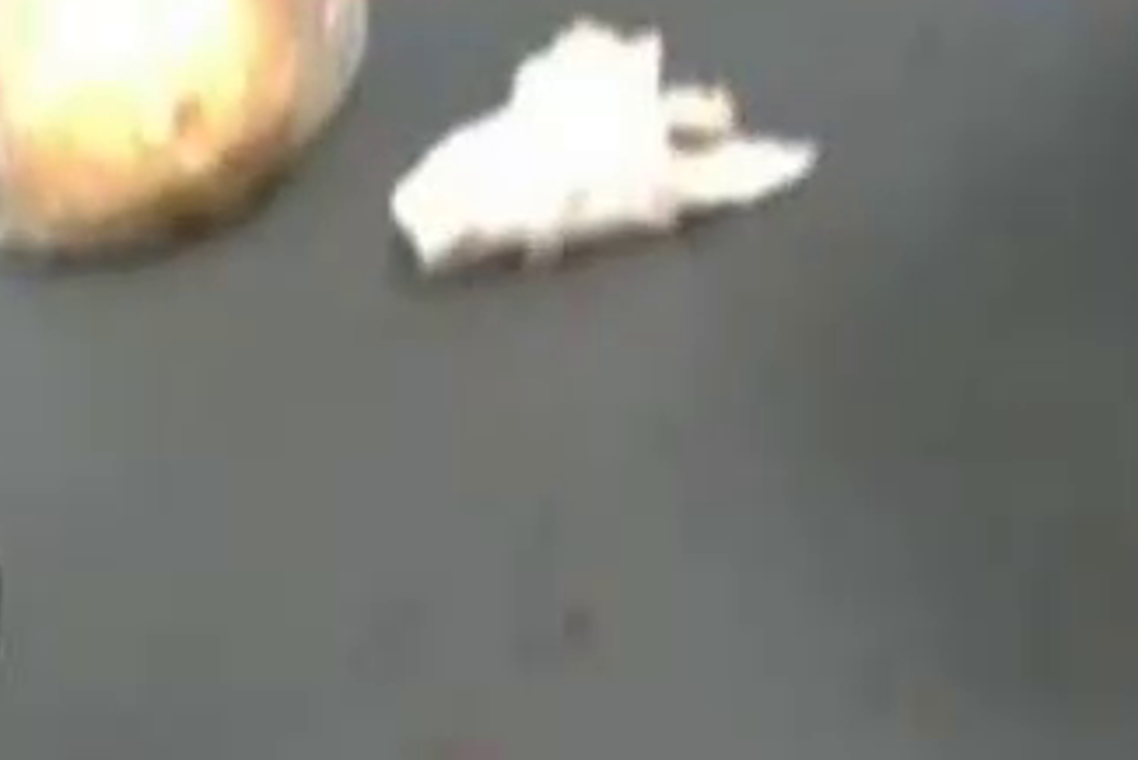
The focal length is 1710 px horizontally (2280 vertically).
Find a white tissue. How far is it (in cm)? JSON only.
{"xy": [593, 148], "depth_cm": 39.3}
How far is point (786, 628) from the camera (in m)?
0.308
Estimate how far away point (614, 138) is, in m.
0.394
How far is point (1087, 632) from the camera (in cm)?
29.4
